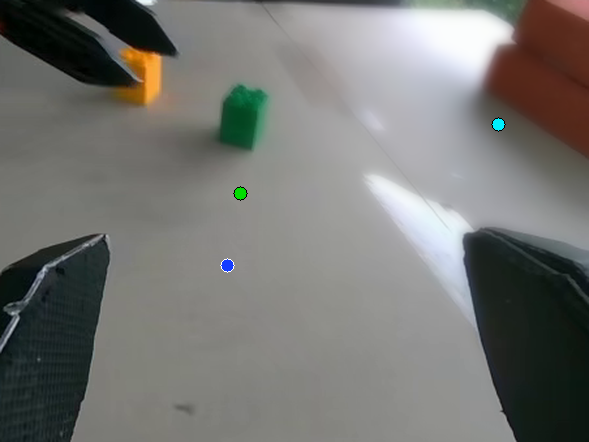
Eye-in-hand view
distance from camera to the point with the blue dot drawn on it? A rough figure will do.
roughly 12 inches
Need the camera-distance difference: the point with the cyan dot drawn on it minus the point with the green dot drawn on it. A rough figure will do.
roughly 6 inches
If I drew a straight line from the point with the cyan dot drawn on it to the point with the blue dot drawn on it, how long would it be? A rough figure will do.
roughly 13 inches
